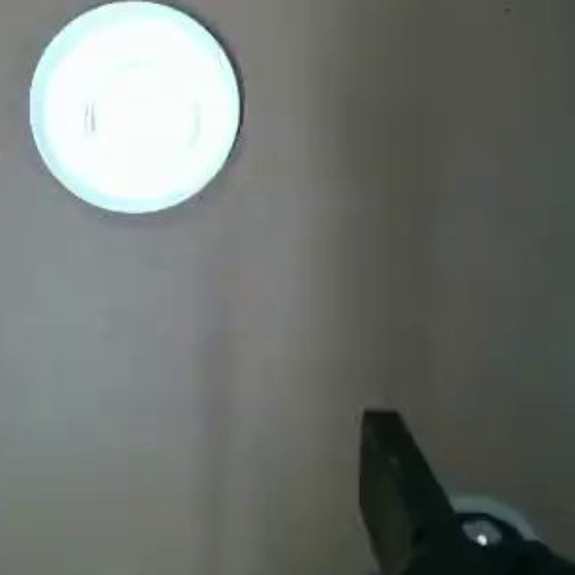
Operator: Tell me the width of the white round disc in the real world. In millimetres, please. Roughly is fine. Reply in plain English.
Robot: It's about 185 millimetres across.
